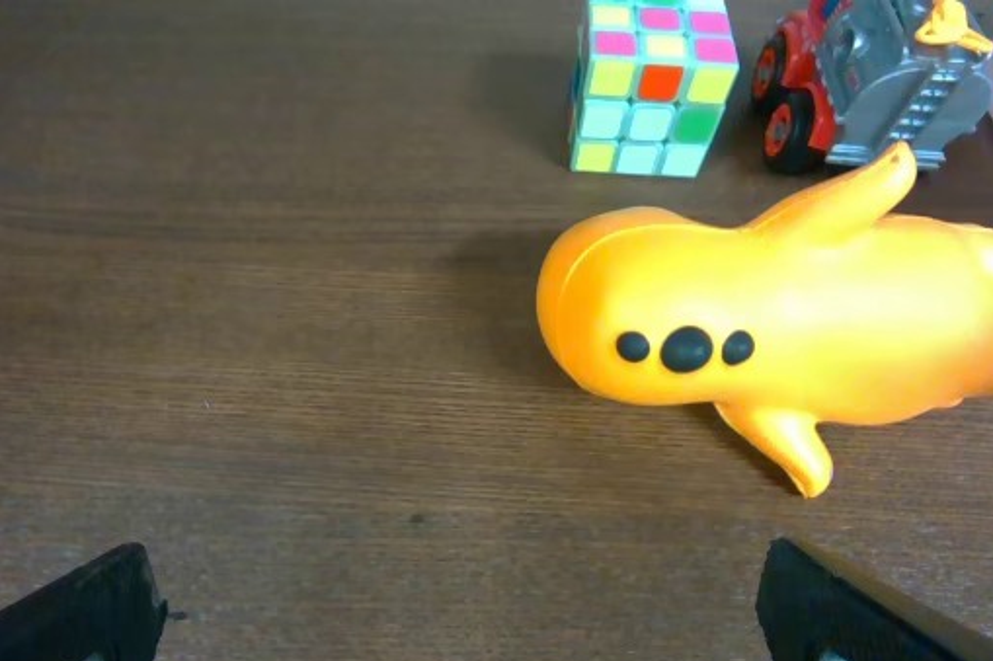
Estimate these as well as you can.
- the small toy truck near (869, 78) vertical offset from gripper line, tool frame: 6.1 cm up
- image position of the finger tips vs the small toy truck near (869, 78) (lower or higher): lower
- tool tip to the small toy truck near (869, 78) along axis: 17.8 cm
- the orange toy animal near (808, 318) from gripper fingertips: 13.1 cm
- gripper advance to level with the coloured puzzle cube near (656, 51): 19.4 cm
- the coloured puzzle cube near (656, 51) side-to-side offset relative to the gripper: 7.2 cm to the right
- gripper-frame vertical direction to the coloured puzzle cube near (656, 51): up
